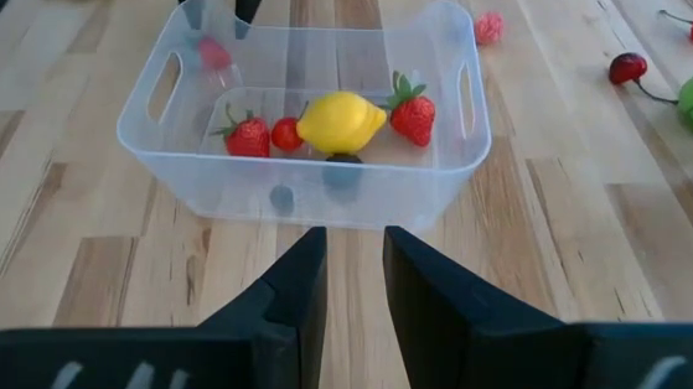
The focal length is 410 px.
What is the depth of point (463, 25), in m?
0.264
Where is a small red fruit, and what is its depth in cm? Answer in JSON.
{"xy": [412, 118], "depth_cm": 28.6}
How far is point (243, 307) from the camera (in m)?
0.064
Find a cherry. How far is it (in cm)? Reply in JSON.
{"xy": [627, 66], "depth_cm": 31.7}
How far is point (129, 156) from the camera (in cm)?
30.5
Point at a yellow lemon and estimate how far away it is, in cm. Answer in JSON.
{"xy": [341, 122], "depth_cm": 27.0}
